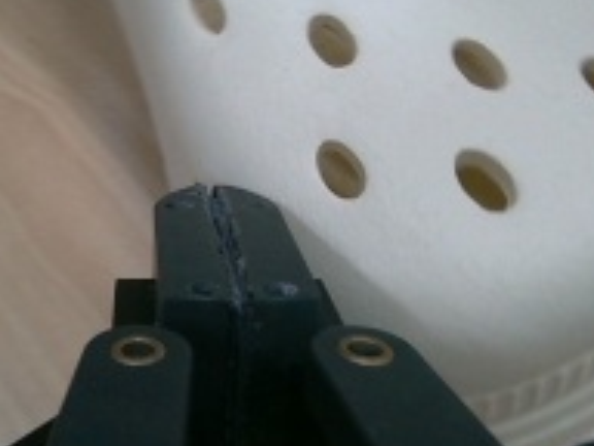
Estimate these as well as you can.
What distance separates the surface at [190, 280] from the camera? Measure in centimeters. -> Roughly 8.2 cm.
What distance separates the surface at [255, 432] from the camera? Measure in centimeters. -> Roughly 8.0 cm.
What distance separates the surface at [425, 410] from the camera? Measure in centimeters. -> Roughly 6.6 cm.
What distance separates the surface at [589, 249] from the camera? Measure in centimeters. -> Roughly 10.3 cm.
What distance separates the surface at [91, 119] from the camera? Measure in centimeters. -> Roughly 17.7 cm.
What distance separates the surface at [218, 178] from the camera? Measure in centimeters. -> Roughly 11.9 cm.
